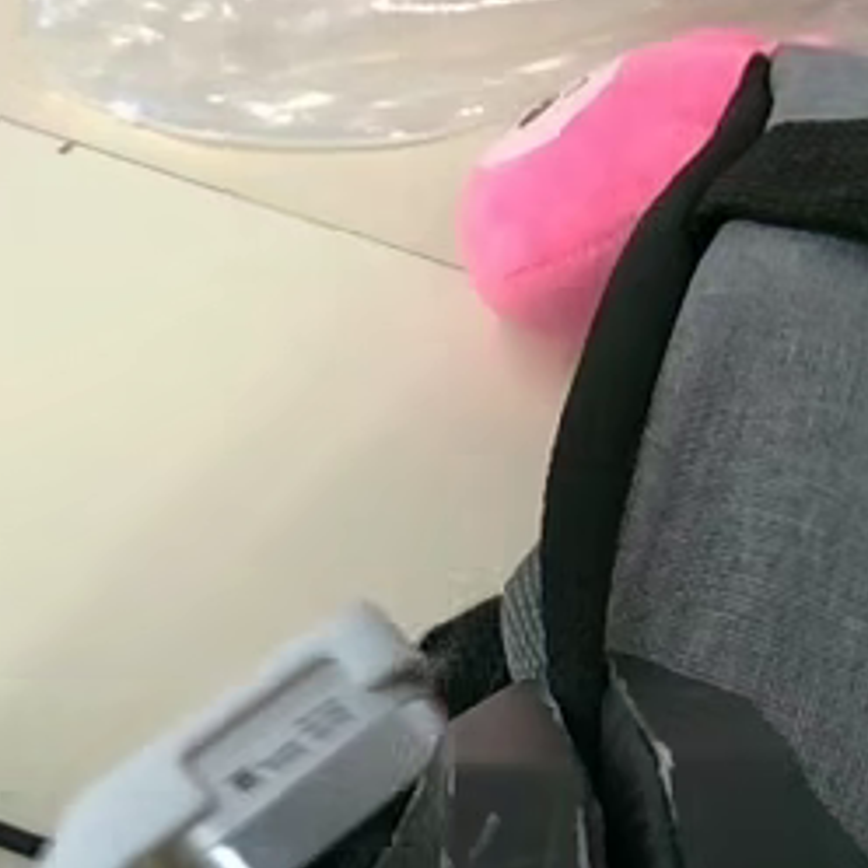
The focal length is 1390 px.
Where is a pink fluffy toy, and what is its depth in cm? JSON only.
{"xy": [568, 183], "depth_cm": 32.2}
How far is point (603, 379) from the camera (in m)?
0.112
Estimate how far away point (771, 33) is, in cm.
39.1
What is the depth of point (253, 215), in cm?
41.5
